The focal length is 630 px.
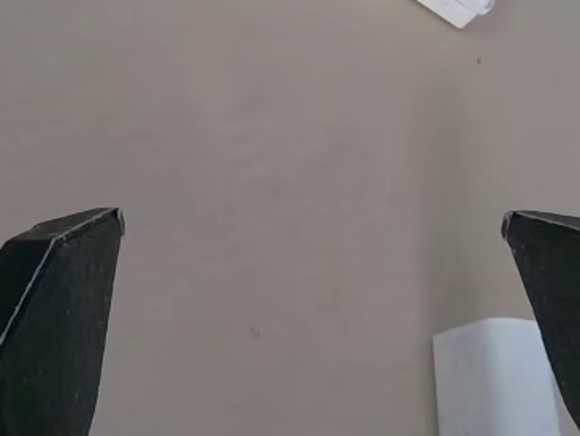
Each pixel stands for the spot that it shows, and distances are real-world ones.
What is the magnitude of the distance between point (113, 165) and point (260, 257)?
0.06 m

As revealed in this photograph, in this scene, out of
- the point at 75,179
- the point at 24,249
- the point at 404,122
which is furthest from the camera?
the point at 404,122

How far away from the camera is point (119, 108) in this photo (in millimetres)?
222

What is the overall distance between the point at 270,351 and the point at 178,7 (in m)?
0.14

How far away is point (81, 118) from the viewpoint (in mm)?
215

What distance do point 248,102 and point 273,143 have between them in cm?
2.0

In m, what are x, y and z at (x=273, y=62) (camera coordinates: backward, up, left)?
(-0.256, 0.065, 0.007)

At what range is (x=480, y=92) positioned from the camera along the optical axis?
0.30 meters

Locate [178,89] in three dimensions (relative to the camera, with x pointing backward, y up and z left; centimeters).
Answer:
(-23.4, 4.9, 4.3)

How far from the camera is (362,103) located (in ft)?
0.88

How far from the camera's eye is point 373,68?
0.28 m

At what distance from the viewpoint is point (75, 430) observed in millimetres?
79

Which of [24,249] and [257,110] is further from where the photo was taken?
[257,110]

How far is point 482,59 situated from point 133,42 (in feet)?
0.56

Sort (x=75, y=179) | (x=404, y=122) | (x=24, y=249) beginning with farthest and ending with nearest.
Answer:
(x=404, y=122) > (x=75, y=179) > (x=24, y=249)

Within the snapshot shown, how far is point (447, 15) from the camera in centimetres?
29.0

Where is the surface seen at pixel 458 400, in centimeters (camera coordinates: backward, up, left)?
(-22.3, -6.2, -5.8)

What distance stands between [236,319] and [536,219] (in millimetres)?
134

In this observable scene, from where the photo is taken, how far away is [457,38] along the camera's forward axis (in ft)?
0.99

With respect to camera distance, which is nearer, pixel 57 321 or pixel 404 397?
pixel 57 321

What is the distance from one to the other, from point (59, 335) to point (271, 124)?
0.18 m

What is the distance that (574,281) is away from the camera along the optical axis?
3.36 inches

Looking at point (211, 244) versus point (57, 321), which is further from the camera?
point (211, 244)
